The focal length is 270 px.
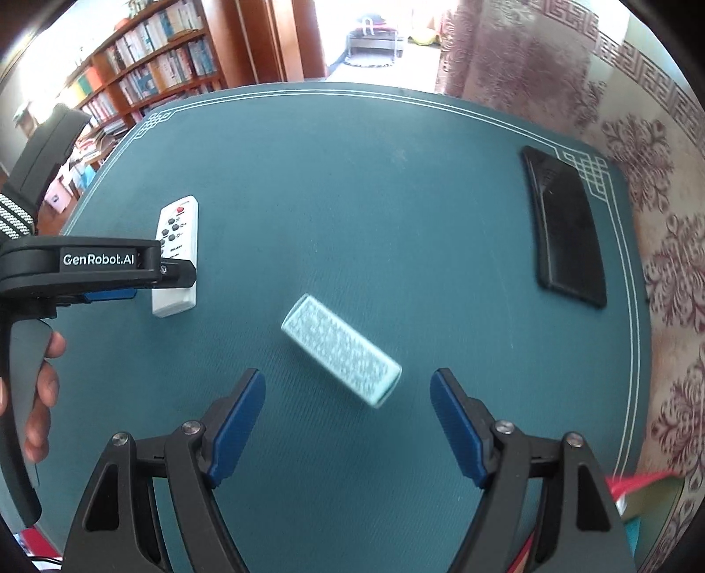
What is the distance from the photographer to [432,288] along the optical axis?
16.7 centimetres

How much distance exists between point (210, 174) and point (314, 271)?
161mm

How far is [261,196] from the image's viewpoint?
0.21 meters

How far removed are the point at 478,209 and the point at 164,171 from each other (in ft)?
1.08

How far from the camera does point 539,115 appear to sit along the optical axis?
22.9 centimetres

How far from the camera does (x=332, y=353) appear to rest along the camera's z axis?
0.13m

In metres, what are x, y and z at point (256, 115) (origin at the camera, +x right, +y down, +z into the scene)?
(-0.104, -0.216, 0.256)

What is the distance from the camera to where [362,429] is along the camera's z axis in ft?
0.47

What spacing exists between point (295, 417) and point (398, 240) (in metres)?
0.13

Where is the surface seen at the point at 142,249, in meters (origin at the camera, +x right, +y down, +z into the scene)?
(-0.117, -0.029, 0.125)

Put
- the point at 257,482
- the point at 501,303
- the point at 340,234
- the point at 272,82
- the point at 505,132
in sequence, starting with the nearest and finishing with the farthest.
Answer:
the point at 257,482, the point at 501,303, the point at 340,234, the point at 505,132, the point at 272,82

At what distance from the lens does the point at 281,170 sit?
8.45 inches

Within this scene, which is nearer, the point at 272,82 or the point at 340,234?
the point at 340,234

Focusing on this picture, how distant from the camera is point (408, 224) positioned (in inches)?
7.28

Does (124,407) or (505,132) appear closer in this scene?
(124,407)

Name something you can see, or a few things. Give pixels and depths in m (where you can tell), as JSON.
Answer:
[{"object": "teal mat", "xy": [397, 199], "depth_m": 0.193}, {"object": "patterned maroon-and-cream carpet", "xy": [652, 185]}]

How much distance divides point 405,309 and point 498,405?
0.276 feet

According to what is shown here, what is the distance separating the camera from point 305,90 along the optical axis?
26.8cm
